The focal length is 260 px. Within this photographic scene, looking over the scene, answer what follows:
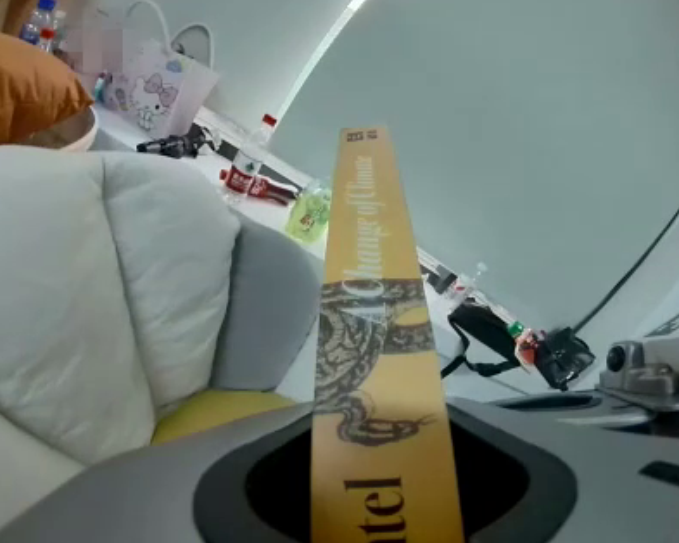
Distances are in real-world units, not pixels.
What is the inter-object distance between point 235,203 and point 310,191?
7.23 inches

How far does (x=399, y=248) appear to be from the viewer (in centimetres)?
10.2

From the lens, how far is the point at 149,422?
31.0 centimetres

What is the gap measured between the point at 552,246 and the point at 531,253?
10.6 centimetres

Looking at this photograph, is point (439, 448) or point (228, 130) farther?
point (228, 130)

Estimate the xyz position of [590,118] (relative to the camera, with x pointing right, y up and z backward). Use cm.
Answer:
(87.8, 56.7, -60.2)

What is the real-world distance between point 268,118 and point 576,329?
5.638 feet

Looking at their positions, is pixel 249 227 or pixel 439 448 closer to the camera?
pixel 439 448

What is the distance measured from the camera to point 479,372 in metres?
0.834

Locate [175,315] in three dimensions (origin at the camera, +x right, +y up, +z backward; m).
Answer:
(-0.225, -0.059, -0.331)

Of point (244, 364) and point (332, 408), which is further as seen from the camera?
point (244, 364)

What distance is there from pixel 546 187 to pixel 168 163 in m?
1.079

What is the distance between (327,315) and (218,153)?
0.937 m

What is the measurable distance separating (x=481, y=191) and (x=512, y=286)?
458mm

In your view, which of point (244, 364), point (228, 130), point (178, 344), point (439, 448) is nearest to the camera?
point (439, 448)

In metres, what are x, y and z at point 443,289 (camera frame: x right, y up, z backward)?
(0.423, -0.075, -1.009)

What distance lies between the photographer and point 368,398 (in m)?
0.072

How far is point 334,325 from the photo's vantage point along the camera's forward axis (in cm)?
9.0

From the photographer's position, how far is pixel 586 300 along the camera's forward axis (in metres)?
0.991

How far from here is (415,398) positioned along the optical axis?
0.069m

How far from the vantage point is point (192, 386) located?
15.43 inches

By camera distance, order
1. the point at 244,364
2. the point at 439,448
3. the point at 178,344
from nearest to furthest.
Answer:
the point at 439,448, the point at 178,344, the point at 244,364

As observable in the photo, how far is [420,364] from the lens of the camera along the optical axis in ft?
0.246
